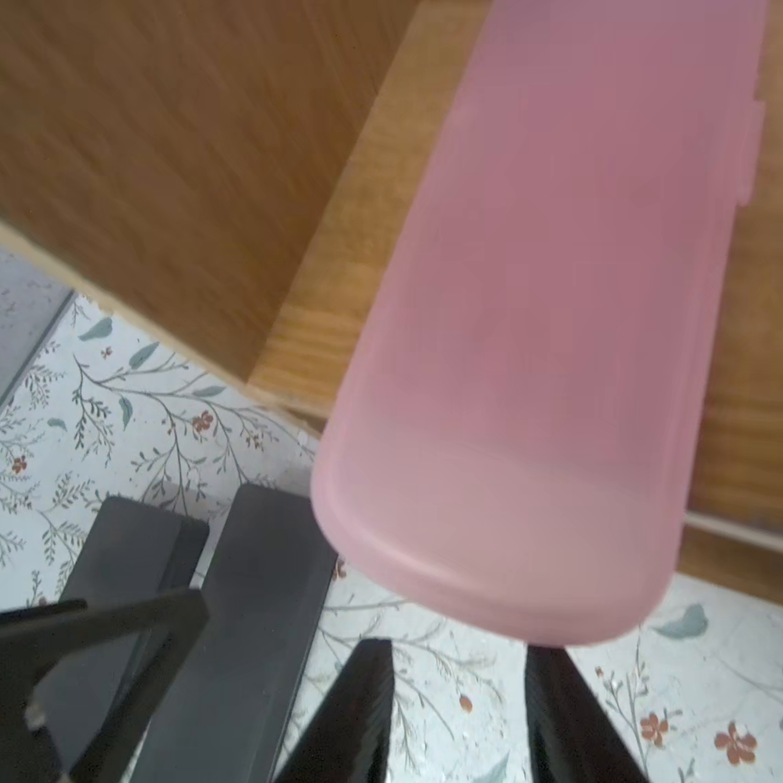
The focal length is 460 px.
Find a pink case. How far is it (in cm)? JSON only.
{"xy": [501, 479], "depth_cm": 9.3}
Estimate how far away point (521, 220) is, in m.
0.112
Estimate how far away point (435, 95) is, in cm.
15.3
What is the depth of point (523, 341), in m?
0.102
